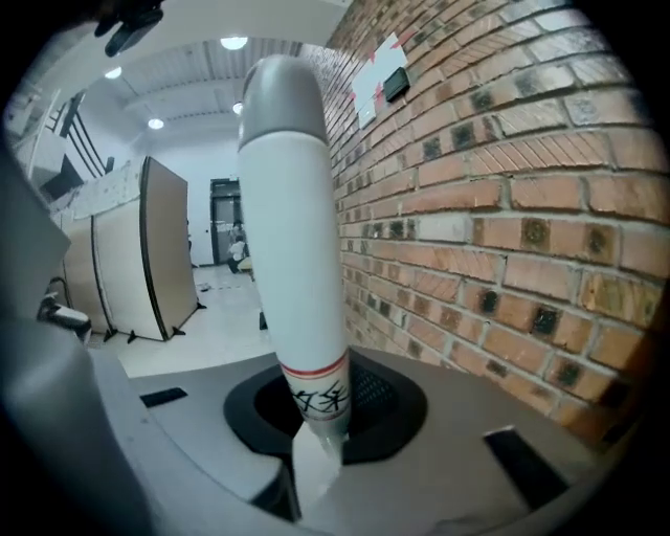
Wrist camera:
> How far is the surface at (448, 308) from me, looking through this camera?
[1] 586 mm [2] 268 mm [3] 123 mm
[2]
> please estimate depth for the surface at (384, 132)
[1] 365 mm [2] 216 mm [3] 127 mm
[1]
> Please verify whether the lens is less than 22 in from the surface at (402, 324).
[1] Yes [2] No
[1]
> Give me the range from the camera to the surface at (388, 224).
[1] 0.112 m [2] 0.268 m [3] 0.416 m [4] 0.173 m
[3]
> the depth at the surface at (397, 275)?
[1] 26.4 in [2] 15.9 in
[2]
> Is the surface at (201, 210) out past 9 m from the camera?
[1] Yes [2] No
[2]
